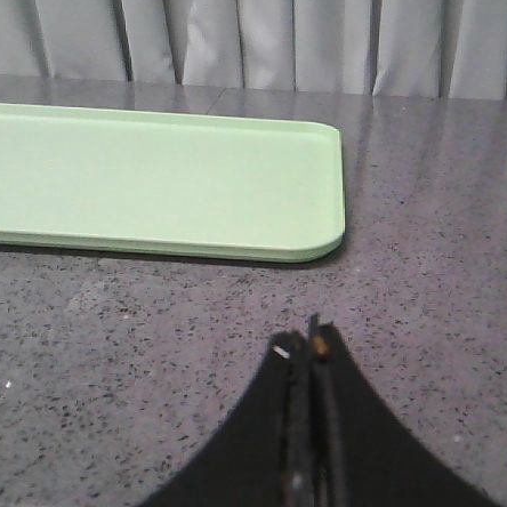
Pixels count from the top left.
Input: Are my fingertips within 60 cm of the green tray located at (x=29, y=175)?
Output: yes
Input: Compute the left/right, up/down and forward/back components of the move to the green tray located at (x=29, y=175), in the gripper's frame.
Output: left by 20.4 cm, then down by 4.6 cm, then forward by 30.8 cm
